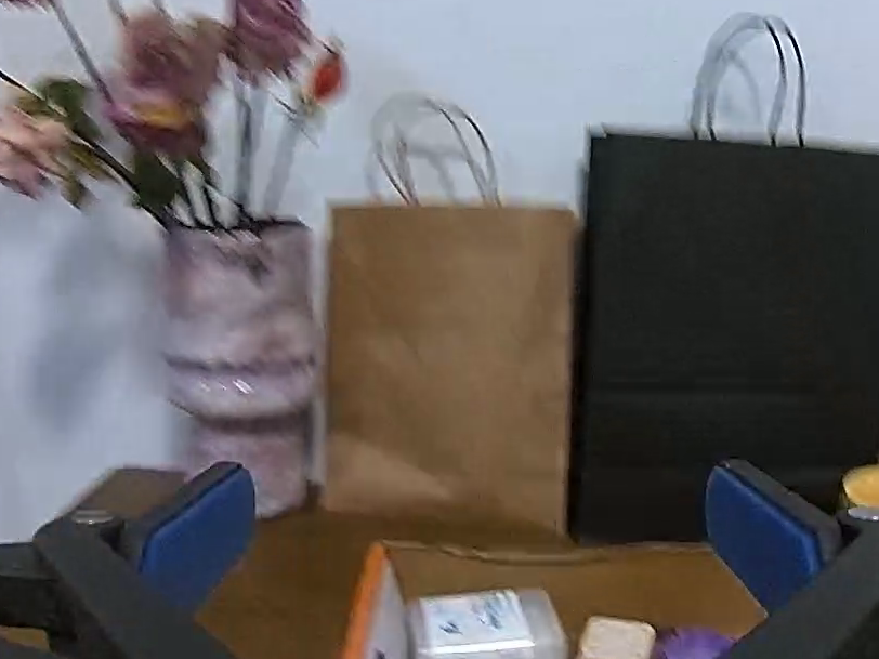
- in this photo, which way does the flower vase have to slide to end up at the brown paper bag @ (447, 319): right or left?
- right
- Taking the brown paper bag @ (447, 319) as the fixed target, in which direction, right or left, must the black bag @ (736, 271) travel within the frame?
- left
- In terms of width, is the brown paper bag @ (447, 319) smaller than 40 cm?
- yes
